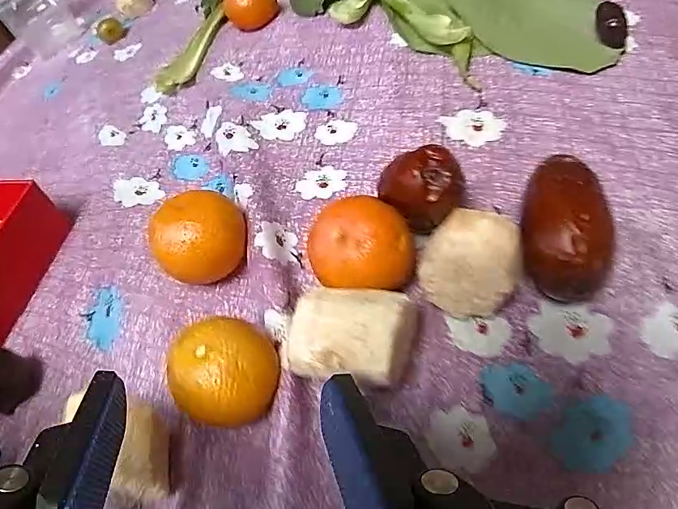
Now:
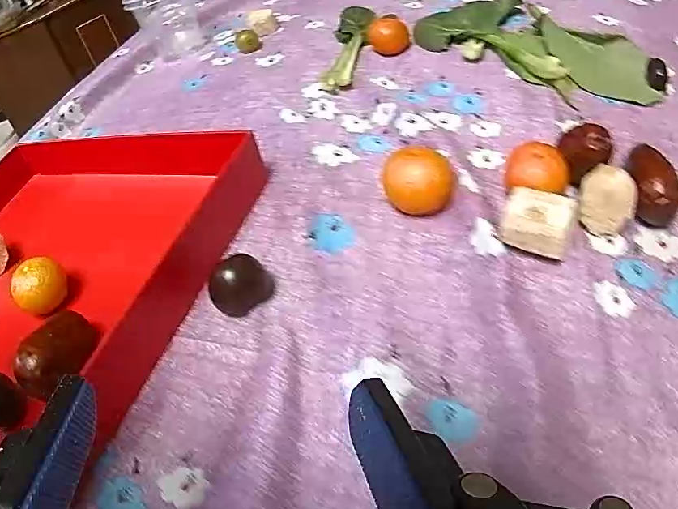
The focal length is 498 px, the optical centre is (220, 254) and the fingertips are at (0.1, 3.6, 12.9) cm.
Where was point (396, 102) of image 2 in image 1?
[225, 105]
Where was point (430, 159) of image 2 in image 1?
[206, 212]
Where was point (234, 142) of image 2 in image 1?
[16, 194]
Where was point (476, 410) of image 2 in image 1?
out of view
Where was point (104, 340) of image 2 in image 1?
out of view
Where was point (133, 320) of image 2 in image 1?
out of view
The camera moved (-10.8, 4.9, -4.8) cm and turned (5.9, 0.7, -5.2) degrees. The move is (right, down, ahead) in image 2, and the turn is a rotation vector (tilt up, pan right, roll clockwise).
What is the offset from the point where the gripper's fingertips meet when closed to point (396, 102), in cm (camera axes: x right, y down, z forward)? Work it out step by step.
In image 1: (225, 105)
Lens distortion: too large to triangulate
Estimated depth: about 30.4 cm
Right of the camera: about 11.7 cm
Down from the camera: about -10.1 cm
Offset = (right, down, depth) - fingertips = (11.7, -10.1, 30.4) - (0.1, 3.6, 12.9) = (11.6, -13.7, 17.5) cm
Between the fingers? no
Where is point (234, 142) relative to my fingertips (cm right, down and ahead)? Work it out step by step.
In image 1: (16, 194)
Lens distortion: large, but it has little effect on this depth
Without the rotation = (16, 194) rotated by (-5.9, -0.7, 5.2) degrees = (15, 227)
Parallax in x = 15 - 234 = -219 px
Pixels from centre = 15 - 220 = -205 px
Depth = (focal length * move right - pixels from centre * move ahead) / parallax = (498 * (-10.8) - (-205) * (-4.8)) / (-219) = (-5378.4 - 984) / (-219) = -6362.4 / (-219) = 29.1 cm
Right of the camera: about 0.9 cm
Down from the camera: about -6.7 cm
Offset = (right, down, depth) - fingertips = (0.9, -6.7, 29.1) - (0.1, 3.6, 12.9) = (0.8, -10.3, 16.2) cm
Between the fingers? no
